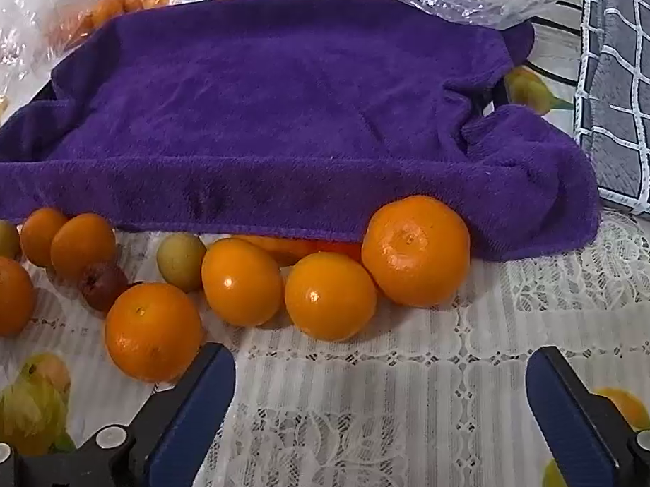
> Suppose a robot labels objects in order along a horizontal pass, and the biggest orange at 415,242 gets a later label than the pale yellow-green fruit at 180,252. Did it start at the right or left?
left
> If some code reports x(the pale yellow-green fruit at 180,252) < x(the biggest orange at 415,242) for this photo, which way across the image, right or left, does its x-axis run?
right
